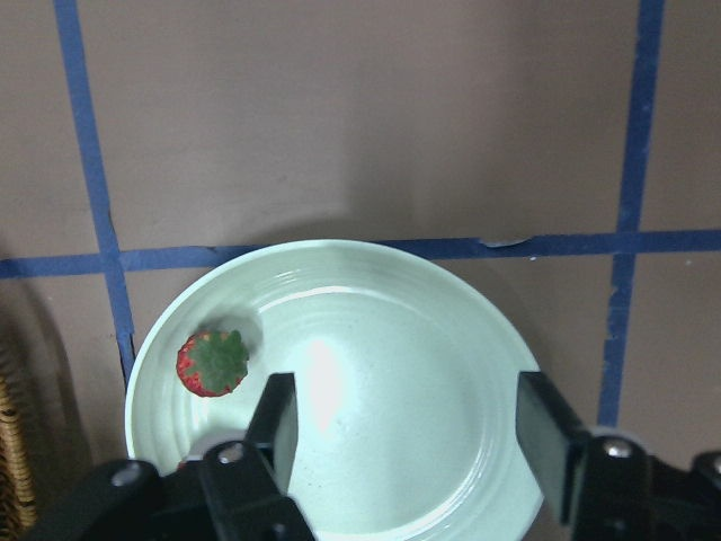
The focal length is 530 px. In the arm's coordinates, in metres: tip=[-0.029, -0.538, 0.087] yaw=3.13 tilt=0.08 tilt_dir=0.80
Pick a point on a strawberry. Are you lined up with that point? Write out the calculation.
Strawberry: pixel (211, 366)
Going straight down, the gripper lands at: (408, 310)
Error right in the picture ~ -0.084 m
Error up in the picture ~ -0.018 m
Picture right, in the arm's axes = (cos(yaw), sin(yaw)) = (cos(3.13), sin(3.13)) = (-1.000, 0.012)
Picture up, in the arm's axes = (-sin(yaw), cos(yaw)) = (-0.012, -1.000)
Move = error right * picture right + error up * picture up = -0.084 * (-1.000, 0.012) + (-0.018) * (-0.012, -1.000) = (0.084, 0.017) m
Goal = tip + move = (-0.029, -0.538) + (0.084, 0.017) = (0.055, -0.521) m
Length of the move = sqrt(0.084**2 + 0.017**2) = 0.086 m
Lined up (within 0.02 m)? 0.086 >= 0.02, so no
